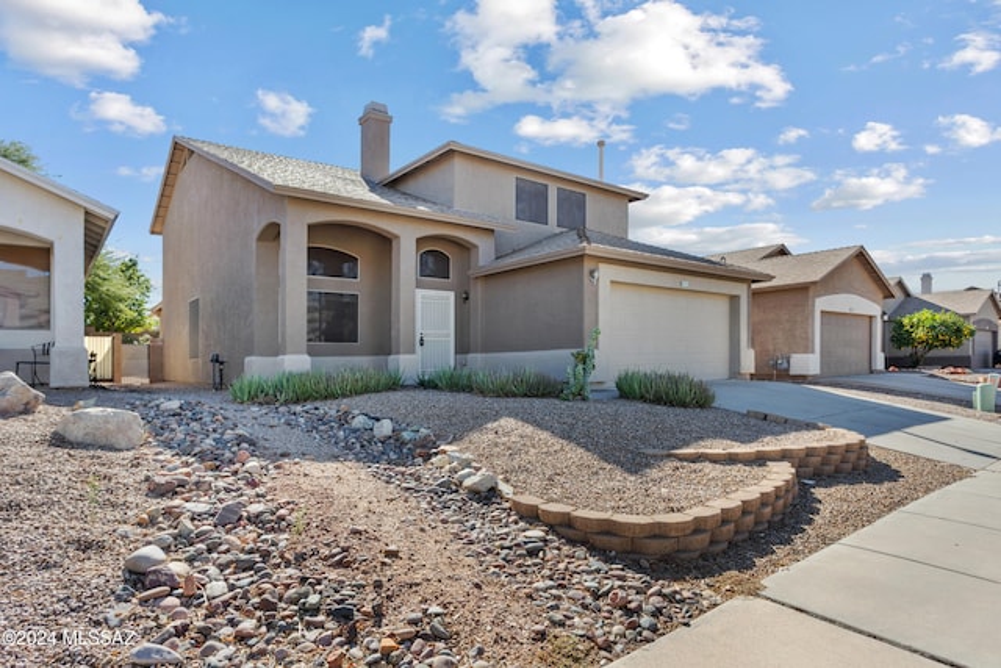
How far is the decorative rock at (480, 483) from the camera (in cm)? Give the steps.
Edges: (462, 489), (497, 476)
Physical size ≈ 32.8 cm
Size in the image = sqrt((497 - 462)^2 + (489 - 476)^2) = 37 px
Focal length ≈ 570 px
Distance from the camera = focal length * physical size / size in the image = 570 * 32.8 / 37 = 505.3 cm
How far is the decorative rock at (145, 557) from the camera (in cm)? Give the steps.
Edges: (124, 569), (163, 550)
Physical size ≈ 25.3 cm
Size in the image = sqrt((163 - 124)^2 + (569 - 550)^2) = 43 px
Distance from the camera = focal length * physical size / size in the image = 570 * 25.3 / 43 = 335.4 cm
